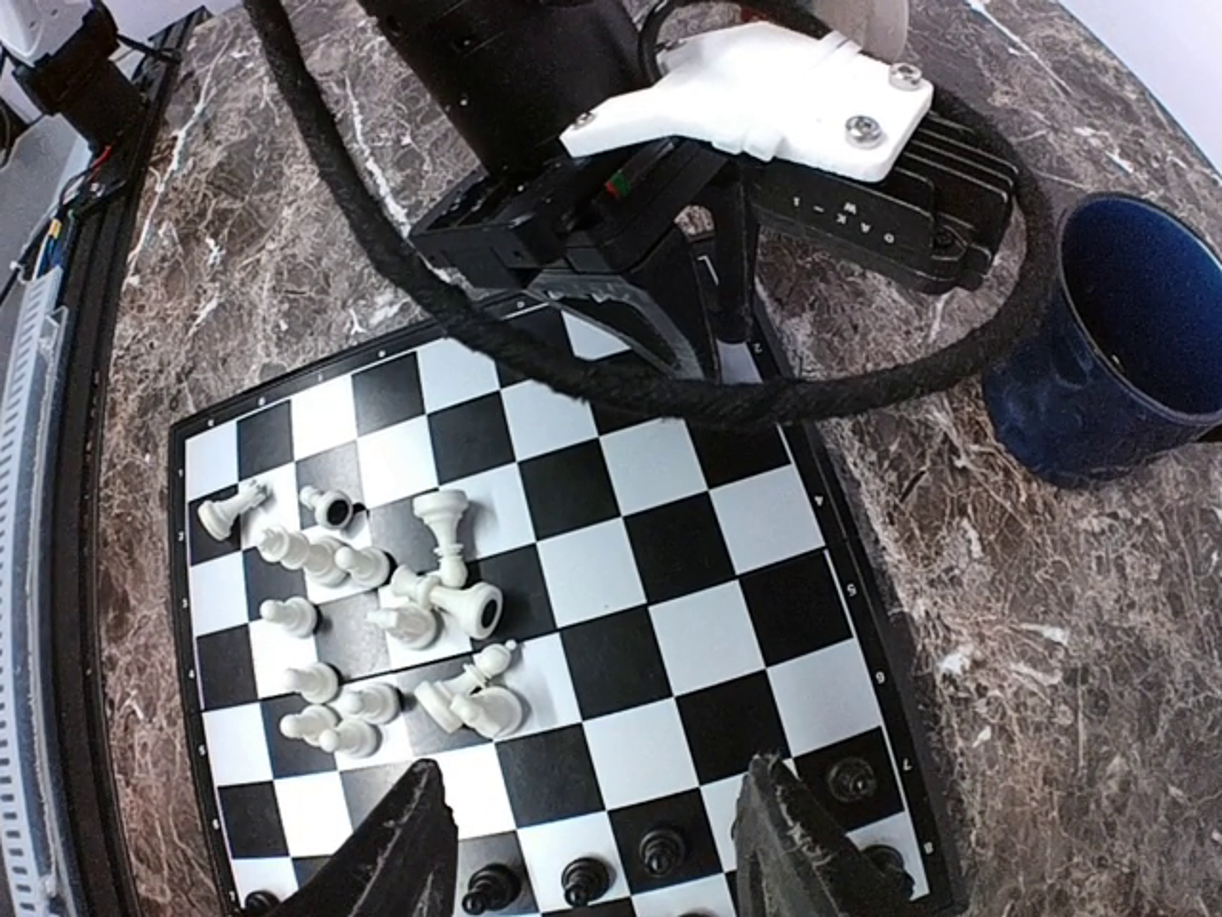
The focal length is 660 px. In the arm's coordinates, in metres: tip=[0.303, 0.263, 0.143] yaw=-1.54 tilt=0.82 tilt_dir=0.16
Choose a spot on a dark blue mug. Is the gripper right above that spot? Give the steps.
Dark blue mug: at (1114, 386)
Going straight down, the gripper lands at: (643, 744)
Gap right in the image ≈ 0.148 m
Gap up in the image ≈ 0.088 m
Image right, in the arm's axes = (cos(yaw), sin(yaw)) = (cos(-1.54), sin(-1.54)) = (0.031, -1.000)
Image up, in the arm's axes = (-sin(yaw), cos(yaw)) = (1.000, 0.031)
Move = gap right * image right + gap up * image up = 0.148 * (0.031, -1.000) + 0.088 * (1.000, 0.031) = (0.093, -0.145) m
Goal = tip + move = (0.303, 0.263) + (0.093, -0.145) = (0.396, 0.118) m
Length of the move = sqrt(0.093^2 + (-0.145)^2) = 0.172 m
Lined up (within 0.02 m)? 0.172 >= 0.02, so no
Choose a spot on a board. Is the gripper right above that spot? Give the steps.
Board: at (697, 625)
Going straight down, the gripper lands at: (643, 744)
Gap right in the image ≈ 0.018 m
Gap up in the image ≈ 0.039 m
Image right, in the arm's axes = (cos(yaw), sin(yaw)) = (cos(-1.54), sin(-1.54)) = (0.031, -1.000)
Image up, in the arm's axes = (-sin(yaw), cos(yaw)) = (1.000, 0.031)
Move = gap right * image right + gap up * image up = 0.018 * (0.031, -1.000) + 0.039 * (1.000, 0.031) = (0.040, -0.017) m
Goal = tip + move = (0.303, 0.263) + (0.040, -0.017) = (0.343, 0.246) m
Length of the move = sqrt(0.040^2 + (-0.017)^2) = 0.043 m
Lined up (within 0.02 m)? 0.043 >= 0.02, so no
